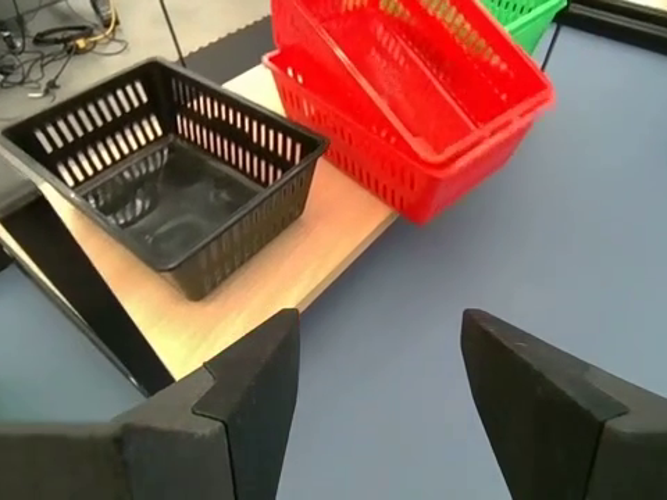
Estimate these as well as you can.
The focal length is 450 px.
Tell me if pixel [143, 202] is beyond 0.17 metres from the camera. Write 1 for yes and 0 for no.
1
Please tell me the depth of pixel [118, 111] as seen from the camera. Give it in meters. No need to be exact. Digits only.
0.29
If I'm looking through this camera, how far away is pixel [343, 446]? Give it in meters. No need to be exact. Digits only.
0.24
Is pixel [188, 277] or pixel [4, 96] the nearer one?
pixel [188, 277]
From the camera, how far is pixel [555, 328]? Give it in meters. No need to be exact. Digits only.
0.28
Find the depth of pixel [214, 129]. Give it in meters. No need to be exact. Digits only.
0.29
